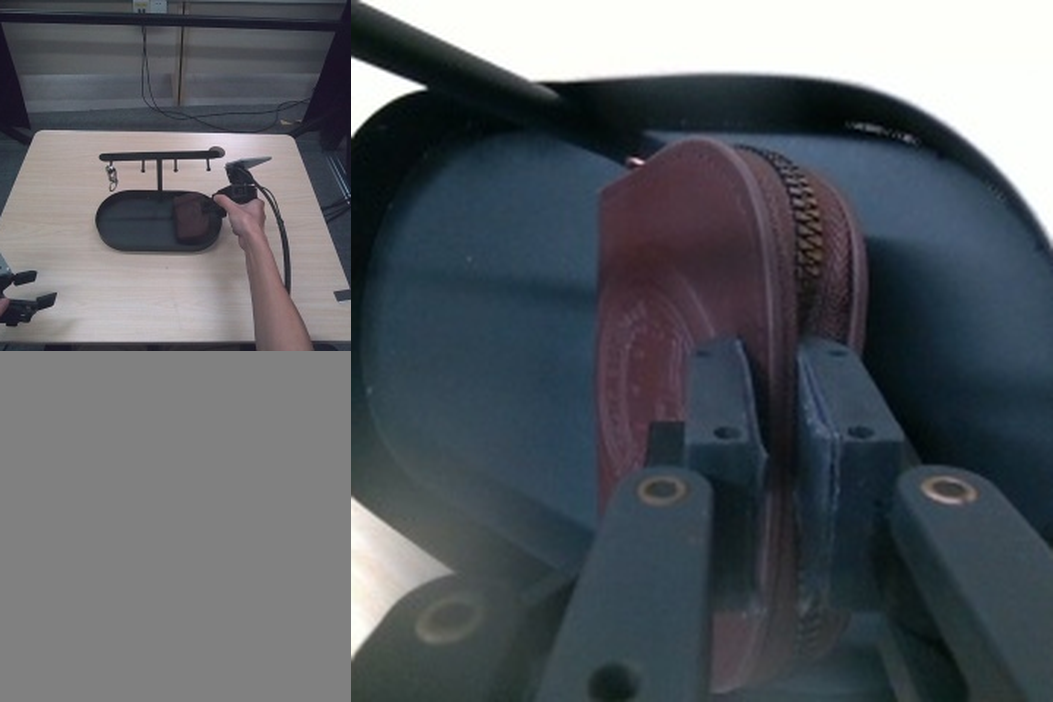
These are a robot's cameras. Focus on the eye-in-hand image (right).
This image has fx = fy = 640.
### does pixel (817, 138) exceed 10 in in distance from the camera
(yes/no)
No

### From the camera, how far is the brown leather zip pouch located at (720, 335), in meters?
0.106 m

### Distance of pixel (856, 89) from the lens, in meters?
0.134 m

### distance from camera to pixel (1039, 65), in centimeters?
13.8 cm

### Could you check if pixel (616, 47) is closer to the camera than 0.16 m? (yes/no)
No

